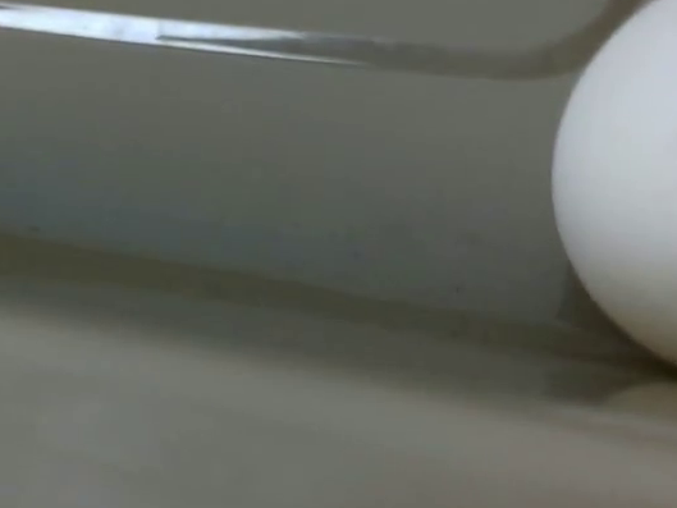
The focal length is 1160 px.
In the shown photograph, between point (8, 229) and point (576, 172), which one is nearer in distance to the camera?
point (576, 172)

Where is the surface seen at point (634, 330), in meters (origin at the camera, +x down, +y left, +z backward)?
(0.008, -0.029, -0.121)

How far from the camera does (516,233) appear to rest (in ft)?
0.48

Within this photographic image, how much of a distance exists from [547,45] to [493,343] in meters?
0.04

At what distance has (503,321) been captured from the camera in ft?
0.47

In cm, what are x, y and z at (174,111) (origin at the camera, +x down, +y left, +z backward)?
(-2.0, 2.3, -16.0)

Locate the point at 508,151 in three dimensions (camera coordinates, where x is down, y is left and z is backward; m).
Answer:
(-0.013, -0.021, -0.149)

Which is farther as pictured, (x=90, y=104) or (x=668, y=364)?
(x=90, y=104)

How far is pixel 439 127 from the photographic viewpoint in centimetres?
15.1

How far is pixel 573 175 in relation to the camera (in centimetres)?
12.0

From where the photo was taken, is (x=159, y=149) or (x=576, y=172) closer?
(x=576, y=172)

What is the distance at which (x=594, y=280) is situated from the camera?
0.394ft

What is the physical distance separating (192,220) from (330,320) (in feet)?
0.08

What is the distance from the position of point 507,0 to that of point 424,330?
4.5cm

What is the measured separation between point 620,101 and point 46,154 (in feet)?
0.27

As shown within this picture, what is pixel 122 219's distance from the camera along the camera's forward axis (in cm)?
15.7

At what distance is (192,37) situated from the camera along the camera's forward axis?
0.16m

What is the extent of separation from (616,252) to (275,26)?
64 millimetres

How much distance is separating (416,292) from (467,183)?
0.01 m

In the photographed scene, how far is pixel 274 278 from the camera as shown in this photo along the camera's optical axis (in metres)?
0.15

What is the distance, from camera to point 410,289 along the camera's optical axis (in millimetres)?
146
